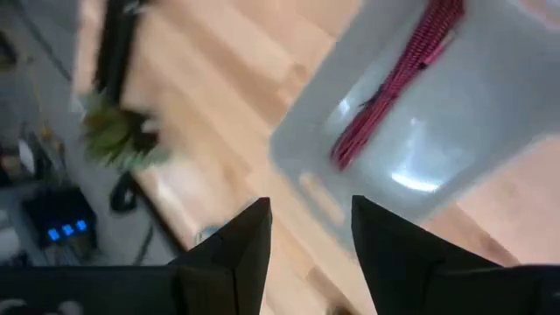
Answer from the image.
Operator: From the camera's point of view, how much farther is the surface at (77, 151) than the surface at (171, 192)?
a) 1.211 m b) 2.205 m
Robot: b) 2.205 m
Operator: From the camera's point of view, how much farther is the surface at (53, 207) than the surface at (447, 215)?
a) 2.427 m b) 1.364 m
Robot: a) 2.427 m
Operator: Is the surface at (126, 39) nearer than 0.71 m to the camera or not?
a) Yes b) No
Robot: a) Yes
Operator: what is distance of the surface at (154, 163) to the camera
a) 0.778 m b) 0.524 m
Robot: b) 0.524 m
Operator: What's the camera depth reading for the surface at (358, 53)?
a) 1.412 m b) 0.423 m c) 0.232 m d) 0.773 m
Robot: c) 0.232 m
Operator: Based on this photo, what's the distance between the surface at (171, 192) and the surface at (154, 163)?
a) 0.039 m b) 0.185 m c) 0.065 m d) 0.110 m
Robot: c) 0.065 m
